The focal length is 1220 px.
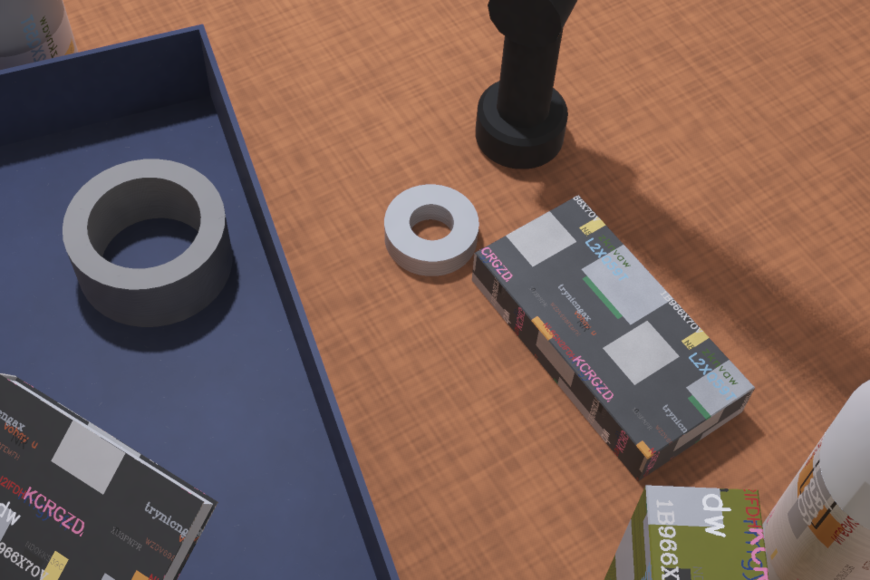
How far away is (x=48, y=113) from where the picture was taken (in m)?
0.909

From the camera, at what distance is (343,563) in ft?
2.473

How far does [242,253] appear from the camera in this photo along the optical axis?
874mm

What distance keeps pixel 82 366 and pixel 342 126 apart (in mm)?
271

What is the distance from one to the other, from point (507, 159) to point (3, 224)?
1.212 feet

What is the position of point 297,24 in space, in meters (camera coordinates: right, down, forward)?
(-0.112, -0.216, 1.000)

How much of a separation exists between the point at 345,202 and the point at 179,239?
0.123 metres

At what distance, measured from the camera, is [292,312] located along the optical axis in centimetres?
80.0

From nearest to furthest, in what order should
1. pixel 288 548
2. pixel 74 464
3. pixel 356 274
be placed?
pixel 74 464 < pixel 288 548 < pixel 356 274

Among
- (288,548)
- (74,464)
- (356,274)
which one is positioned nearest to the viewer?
(74,464)

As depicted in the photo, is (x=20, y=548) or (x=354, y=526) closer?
(x=20, y=548)

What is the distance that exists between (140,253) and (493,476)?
298mm

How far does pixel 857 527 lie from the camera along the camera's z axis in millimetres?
625

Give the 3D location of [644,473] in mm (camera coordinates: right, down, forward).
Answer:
(135, 118, 786)

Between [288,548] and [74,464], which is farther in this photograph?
[288,548]

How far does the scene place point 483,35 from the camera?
1.001m

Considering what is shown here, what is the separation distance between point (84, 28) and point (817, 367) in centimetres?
62.5

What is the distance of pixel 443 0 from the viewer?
1.021m

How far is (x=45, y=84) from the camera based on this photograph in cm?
88.5

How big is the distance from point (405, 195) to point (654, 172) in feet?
0.637

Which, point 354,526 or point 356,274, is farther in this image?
point 356,274

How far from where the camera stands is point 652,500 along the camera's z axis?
22.57 inches

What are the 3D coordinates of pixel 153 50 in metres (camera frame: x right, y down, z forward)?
(-0.205, -0.175, 0.893)
